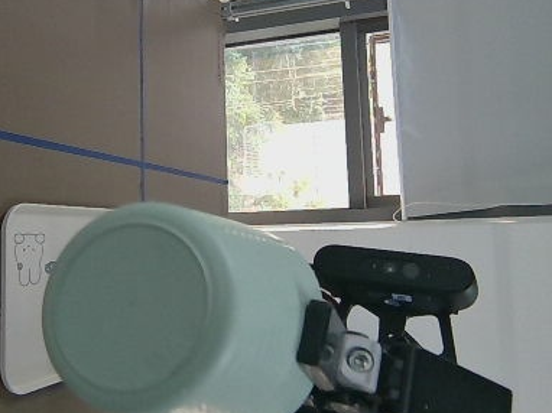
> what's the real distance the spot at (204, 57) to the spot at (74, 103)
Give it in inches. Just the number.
19.7
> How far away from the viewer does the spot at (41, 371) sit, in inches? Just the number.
32.1
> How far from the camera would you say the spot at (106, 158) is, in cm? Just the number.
98.2
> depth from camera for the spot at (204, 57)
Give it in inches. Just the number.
53.4
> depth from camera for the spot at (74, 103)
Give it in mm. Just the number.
904
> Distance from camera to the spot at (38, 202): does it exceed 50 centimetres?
Yes.
